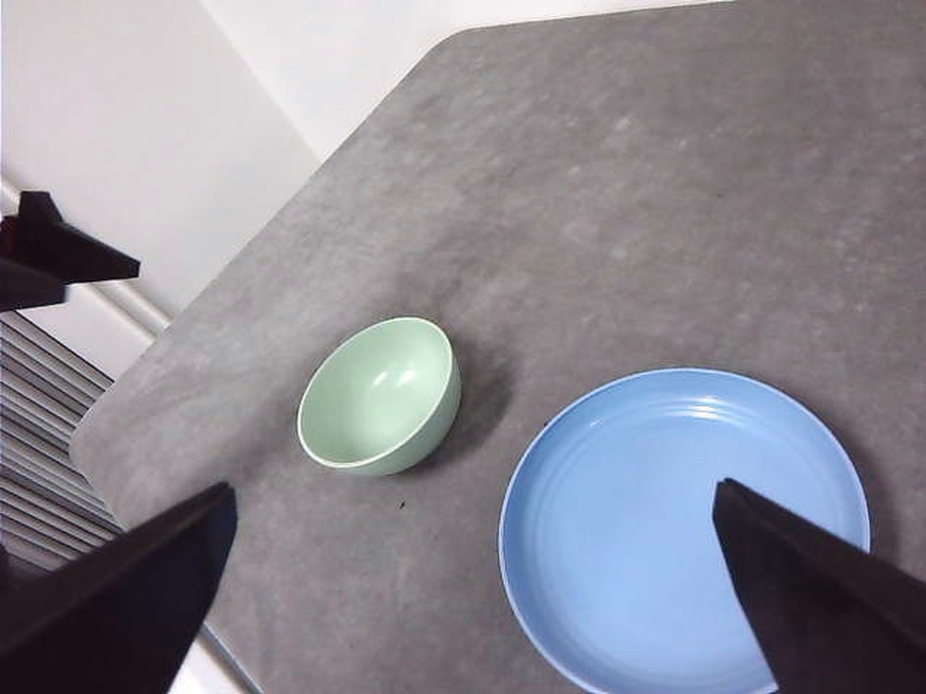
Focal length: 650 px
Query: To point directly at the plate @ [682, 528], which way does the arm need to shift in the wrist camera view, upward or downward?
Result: down
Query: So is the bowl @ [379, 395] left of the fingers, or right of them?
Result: left
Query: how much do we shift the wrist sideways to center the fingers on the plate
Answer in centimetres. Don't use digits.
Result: right twelve centimetres
